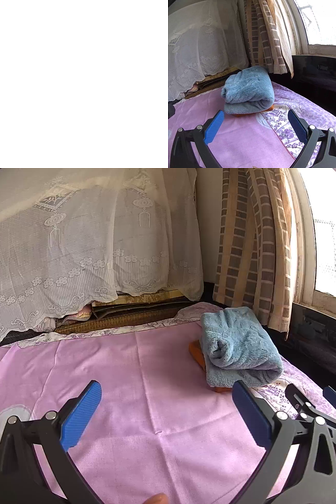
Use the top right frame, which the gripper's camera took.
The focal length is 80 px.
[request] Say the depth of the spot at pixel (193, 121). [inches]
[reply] Around 10.9 in.
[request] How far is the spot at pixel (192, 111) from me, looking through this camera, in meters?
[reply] Maybe 0.349 m.
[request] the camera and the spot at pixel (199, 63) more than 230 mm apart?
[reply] Yes
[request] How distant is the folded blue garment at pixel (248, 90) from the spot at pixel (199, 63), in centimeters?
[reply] Around 56.6 cm.
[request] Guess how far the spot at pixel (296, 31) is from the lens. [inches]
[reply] Close to 16.3 in.
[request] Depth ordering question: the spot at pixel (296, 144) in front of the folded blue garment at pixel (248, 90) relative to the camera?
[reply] Yes
